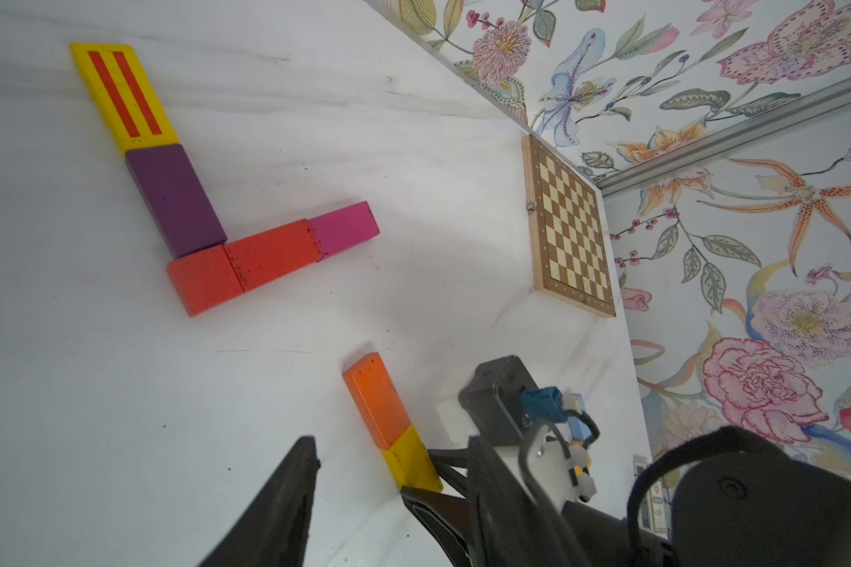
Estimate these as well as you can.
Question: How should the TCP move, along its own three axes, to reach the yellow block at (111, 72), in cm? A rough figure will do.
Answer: 16 to the left; 10 up; 14 forward

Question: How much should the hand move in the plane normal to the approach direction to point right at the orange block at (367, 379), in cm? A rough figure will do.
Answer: 2 to the left; 8 down

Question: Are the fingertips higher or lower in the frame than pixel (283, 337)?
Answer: lower

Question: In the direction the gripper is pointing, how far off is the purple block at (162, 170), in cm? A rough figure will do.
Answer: 12

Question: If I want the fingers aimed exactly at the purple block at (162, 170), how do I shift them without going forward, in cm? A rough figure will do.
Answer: 13 to the left; 6 up

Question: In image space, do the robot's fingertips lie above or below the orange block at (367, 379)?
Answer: below

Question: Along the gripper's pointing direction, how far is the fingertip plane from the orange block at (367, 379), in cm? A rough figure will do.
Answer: 11

